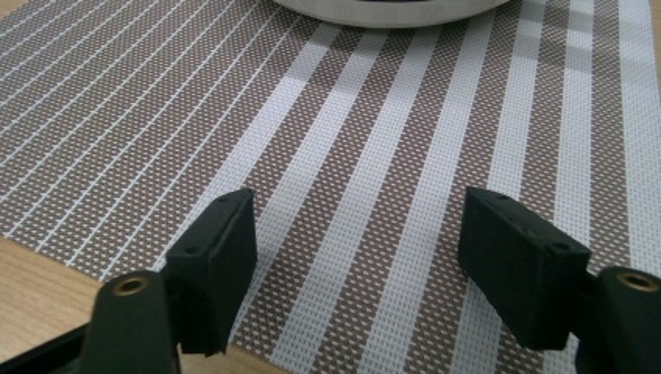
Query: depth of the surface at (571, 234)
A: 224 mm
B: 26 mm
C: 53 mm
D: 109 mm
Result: D
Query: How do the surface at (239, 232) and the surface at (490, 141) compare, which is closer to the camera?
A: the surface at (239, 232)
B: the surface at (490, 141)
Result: A
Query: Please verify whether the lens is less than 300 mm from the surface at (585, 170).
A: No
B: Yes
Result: B
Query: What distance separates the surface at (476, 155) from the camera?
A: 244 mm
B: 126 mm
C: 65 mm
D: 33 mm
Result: B
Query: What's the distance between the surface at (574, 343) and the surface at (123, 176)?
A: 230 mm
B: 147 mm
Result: B
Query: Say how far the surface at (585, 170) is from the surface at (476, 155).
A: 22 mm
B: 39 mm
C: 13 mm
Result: B
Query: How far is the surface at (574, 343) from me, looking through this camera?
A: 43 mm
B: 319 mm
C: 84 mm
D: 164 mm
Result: C
